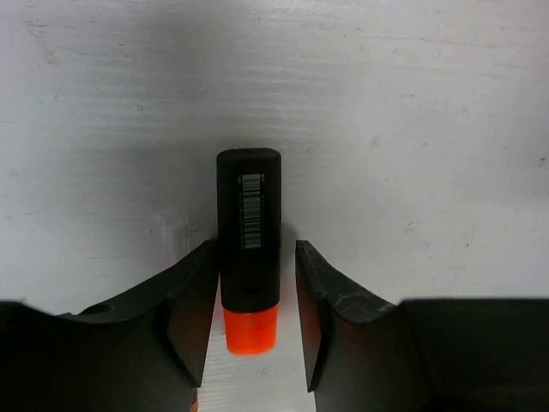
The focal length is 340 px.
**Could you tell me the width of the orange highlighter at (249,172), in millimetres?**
25mm

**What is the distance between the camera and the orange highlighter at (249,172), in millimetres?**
122mm

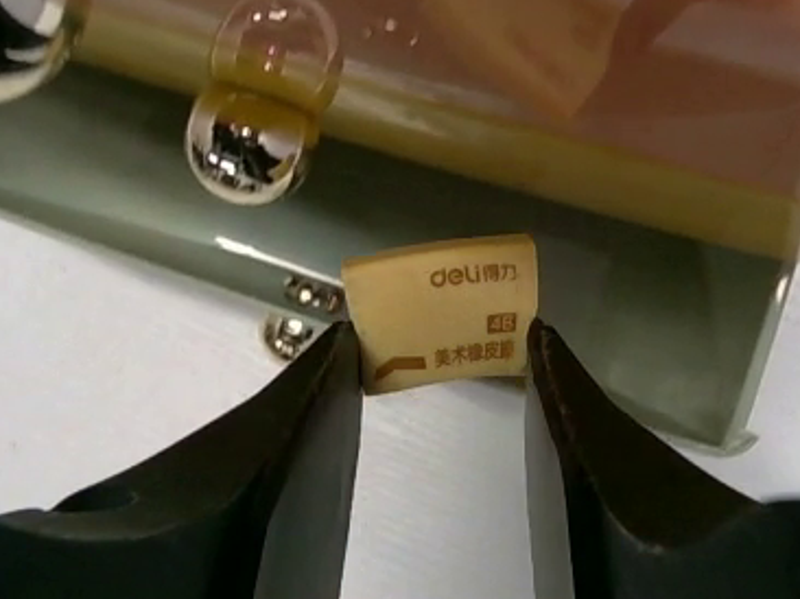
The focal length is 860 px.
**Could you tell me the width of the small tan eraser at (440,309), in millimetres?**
30mm

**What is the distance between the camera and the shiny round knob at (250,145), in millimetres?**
145mm

